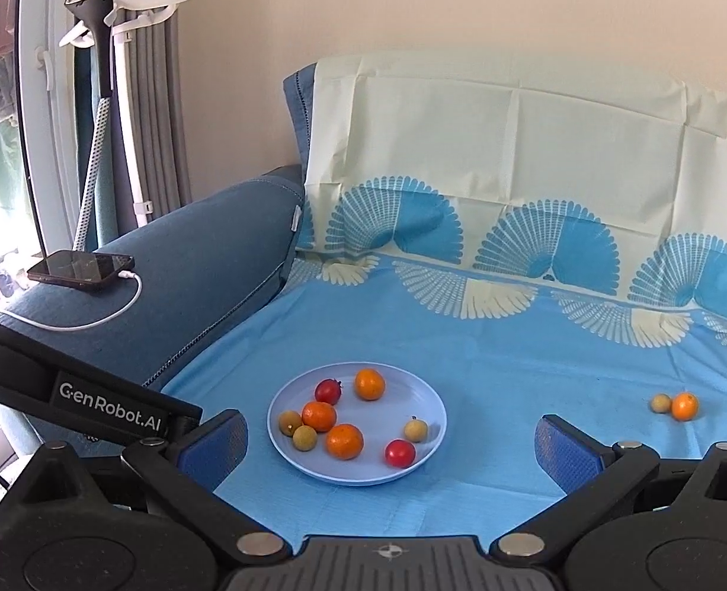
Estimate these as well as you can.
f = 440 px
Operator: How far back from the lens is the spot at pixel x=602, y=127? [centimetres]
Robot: 66.4 cm
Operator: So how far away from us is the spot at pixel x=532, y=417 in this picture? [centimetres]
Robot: 49.0 cm
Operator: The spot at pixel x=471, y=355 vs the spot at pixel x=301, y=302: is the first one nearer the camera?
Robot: yes
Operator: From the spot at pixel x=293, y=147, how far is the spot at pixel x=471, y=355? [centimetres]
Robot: 72.6 cm
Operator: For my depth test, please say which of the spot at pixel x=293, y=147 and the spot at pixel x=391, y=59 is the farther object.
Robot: the spot at pixel x=293, y=147
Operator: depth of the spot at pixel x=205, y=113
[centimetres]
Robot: 110.0 cm
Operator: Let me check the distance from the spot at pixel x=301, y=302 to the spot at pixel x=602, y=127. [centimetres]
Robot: 61.3 cm
